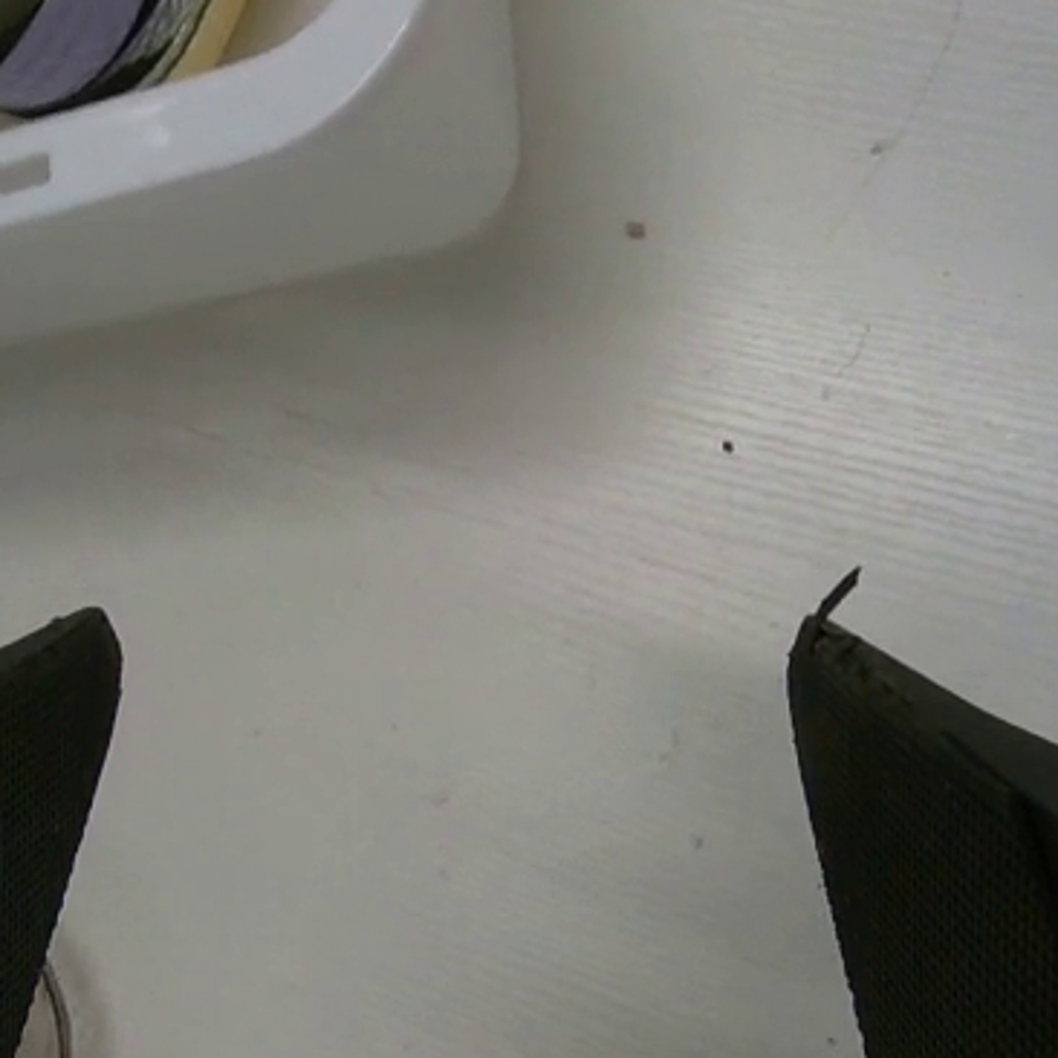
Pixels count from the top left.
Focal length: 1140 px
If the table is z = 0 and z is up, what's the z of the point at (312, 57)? 14.6 centimeters
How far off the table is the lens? 32.6 centimeters
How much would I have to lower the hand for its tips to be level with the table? 18.5 centimeters
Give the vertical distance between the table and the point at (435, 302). 0.0 centimeters
